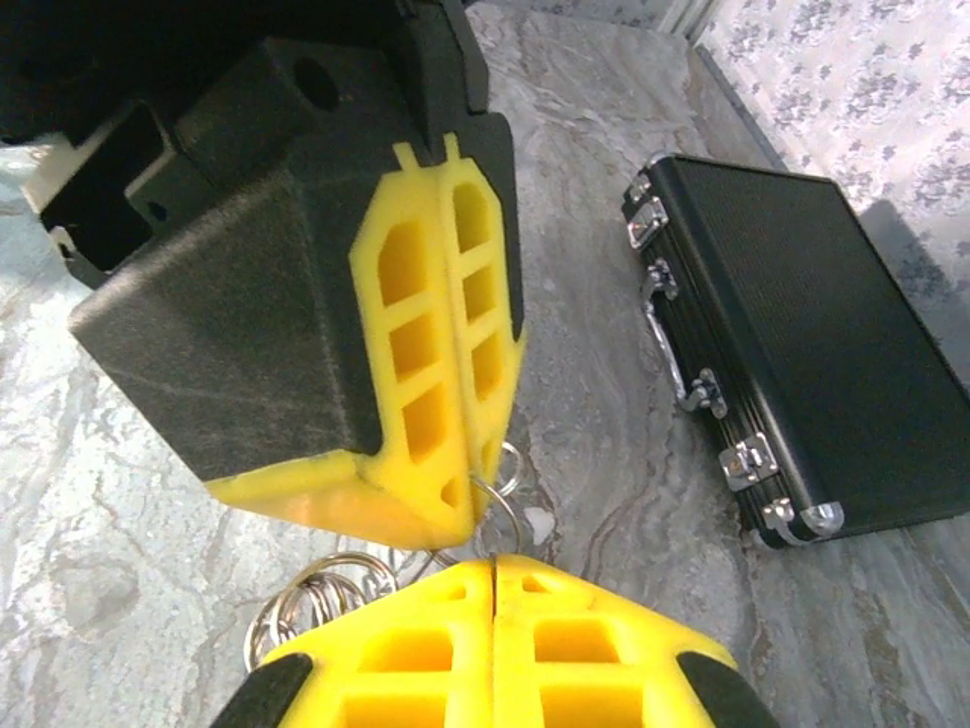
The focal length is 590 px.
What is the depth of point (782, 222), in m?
0.461
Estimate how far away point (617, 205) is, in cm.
51.4
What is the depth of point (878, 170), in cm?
57.2
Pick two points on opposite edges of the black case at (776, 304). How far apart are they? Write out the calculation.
Physical size ~ 29.1 cm
Edges: (703, 160), (888, 526)
Size in pixels = sqrt((888 - 703)**2 + (526 - 160)**2) = 410 px
